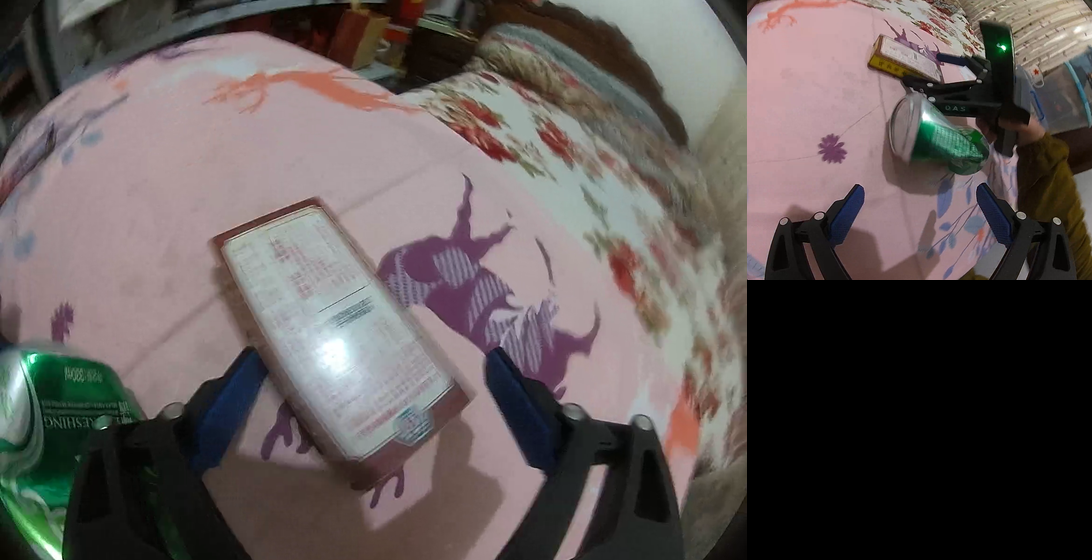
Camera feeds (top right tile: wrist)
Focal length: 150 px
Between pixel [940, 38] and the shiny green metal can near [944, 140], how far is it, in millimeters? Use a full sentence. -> The vector from the shiny green metal can near [944, 140] to pixel [940, 38] has a length of 678 mm.
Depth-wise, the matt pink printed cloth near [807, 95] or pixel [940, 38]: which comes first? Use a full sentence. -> When the matt pink printed cloth near [807, 95] and pixel [940, 38] are compared by distance to the camera, the closer is the matt pink printed cloth near [807, 95].
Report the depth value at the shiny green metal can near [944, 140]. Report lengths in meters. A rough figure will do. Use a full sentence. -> Measured from the camera, the shiny green metal can near [944, 140] is 0.12 m away.
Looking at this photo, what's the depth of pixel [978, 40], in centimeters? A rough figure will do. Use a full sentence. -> Looking through the camera, pixel [978, 40] is about 112 cm away.
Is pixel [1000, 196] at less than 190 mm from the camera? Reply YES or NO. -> NO
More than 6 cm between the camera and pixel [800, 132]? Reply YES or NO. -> YES
